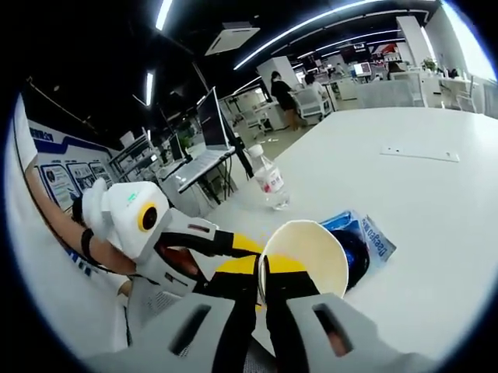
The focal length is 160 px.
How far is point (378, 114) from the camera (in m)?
0.65
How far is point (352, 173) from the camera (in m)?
0.40
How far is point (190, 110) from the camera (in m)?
4.81
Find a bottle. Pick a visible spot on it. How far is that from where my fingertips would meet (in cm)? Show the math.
Where the fingertips would meet: at (270, 248), depth ~ 12.8 cm
Bottle: at (267, 172), depth ~ 37.1 cm
Ahead = object depth - fingertip depth = 37.1 - 12.8 = 24.3 cm
Right of the fingertips ~ 1.3 cm
Down from the fingertips ~ -7.5 cm
Straight-line distance = sqrt(ahead**2 + right**2 + down**2) = sqrt(24.3**2 + 1.3**2 + (-7.5)**2) = 25.5 cm
